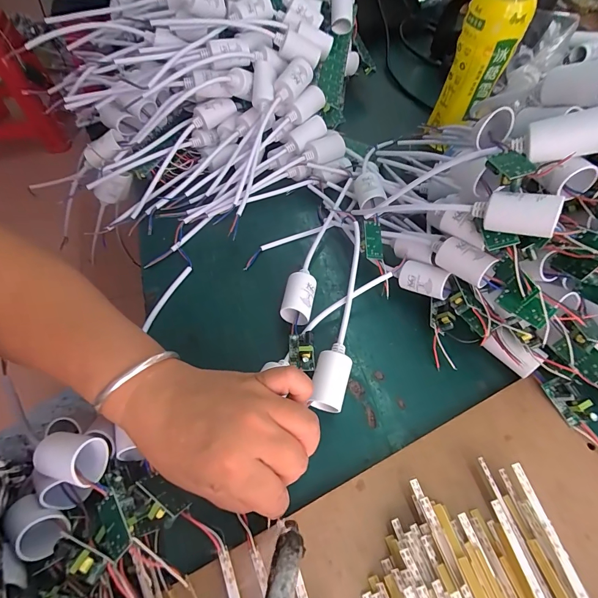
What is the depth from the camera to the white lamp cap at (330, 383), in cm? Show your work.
Edges: (338, 343), (321, 411)
Actual size across the line of sight ≈ 5.8 cm
Apparent size = √((338 - 321)² + (411 - 343)²) = 70 px
Focal length ≈ 340 px
Distance = focal length × actual size / apparent size = 340 × 5.8 / 70 = 28.2 cm
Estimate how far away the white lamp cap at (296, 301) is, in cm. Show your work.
Edges: (304, 270), (293, 325)
Actual size across the line of sight ≈ 5.3 cm
Apparent size = √((304 - 293)² + (325 - 270)²) = 56 px
Distance = focal length × actual size / apparent size = 340 × 5.3 / 56 = 32.2 cm
